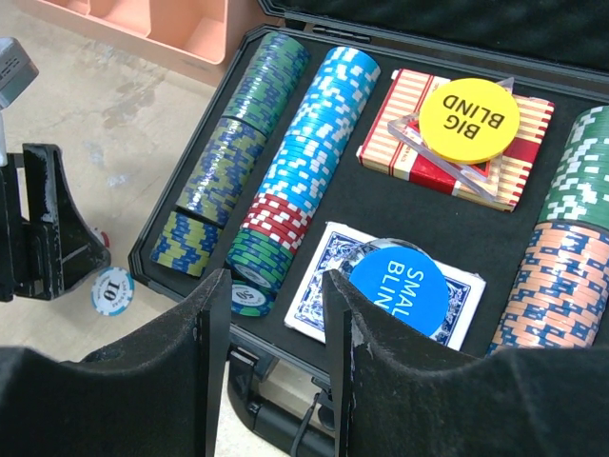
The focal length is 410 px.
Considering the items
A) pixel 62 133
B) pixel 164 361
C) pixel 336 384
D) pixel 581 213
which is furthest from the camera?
pixel 62 133

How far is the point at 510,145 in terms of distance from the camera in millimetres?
219

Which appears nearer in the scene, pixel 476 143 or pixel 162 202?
pixel 476 143

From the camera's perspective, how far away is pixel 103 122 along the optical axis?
385 millimetres

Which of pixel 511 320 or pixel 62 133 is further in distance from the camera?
pixel 62 133

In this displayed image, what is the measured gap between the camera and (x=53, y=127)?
39.9cm

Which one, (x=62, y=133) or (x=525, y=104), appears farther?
(x=62, y=133)

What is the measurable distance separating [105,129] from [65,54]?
0.119 meters

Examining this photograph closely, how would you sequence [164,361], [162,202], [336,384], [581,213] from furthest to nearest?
1. [162,202]
2. [581,213]
3. [336,384]
4. [164,361]

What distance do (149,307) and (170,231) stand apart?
0.095 m

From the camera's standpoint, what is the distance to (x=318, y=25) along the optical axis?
293mm

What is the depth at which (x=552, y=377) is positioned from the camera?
0.034 meters

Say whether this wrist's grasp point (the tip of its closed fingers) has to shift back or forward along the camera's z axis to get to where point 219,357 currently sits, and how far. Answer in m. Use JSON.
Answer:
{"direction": "back", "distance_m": 0.037}

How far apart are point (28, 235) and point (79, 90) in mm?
219

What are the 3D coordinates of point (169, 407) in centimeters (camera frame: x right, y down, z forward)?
(-2.1, 2.8, 6.3)

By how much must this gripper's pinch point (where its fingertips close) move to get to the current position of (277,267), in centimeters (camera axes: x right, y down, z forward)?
(-0.6, 0.5, 9.3)

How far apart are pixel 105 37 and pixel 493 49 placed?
1.145 ft

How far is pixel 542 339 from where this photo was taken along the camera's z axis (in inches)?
7.66

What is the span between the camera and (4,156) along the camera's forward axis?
0.229 m

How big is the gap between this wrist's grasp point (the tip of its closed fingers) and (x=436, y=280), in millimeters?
95

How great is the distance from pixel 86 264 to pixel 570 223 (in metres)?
0.315

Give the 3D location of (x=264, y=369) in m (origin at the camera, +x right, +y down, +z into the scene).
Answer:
(-0.024, 0.083, 0.239)

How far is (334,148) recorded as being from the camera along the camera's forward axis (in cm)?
25.5

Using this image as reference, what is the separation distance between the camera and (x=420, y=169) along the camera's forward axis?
23.8 centimetres

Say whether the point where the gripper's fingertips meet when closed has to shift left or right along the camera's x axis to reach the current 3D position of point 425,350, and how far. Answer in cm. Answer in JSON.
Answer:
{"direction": "right", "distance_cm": 3.2}

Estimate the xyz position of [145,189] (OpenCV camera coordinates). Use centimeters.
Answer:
(-13.9, -3.3, 35.2)
